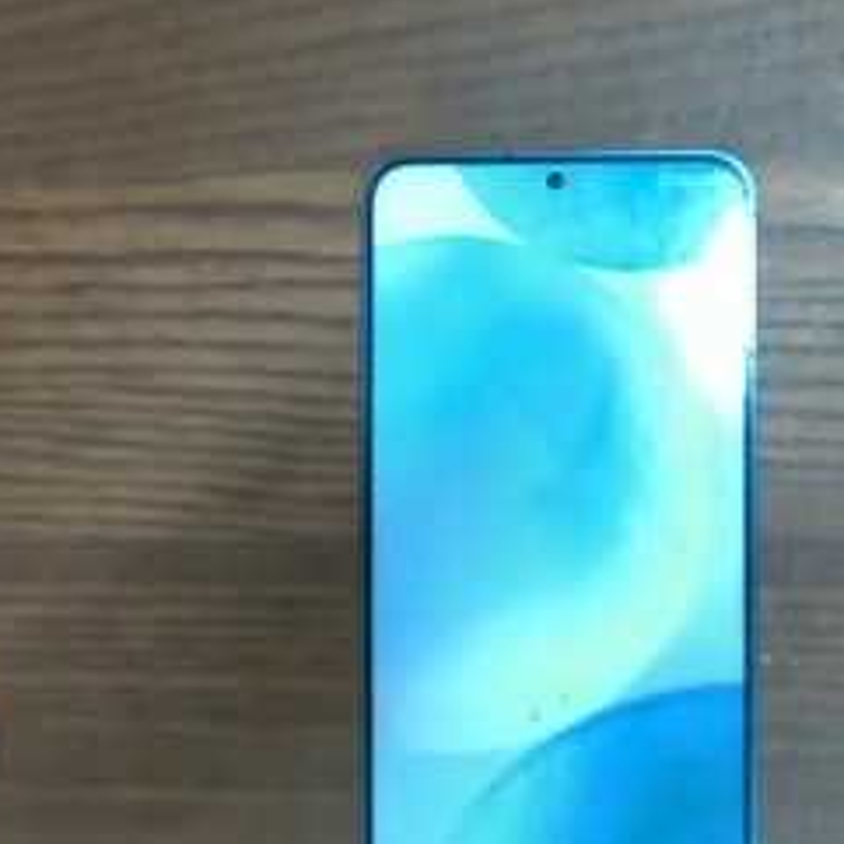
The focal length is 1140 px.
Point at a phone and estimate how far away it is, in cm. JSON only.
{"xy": [562, 274], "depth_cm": 21.8}
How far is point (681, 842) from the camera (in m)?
0.21
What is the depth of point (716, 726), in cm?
21.4
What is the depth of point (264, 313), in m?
0.23
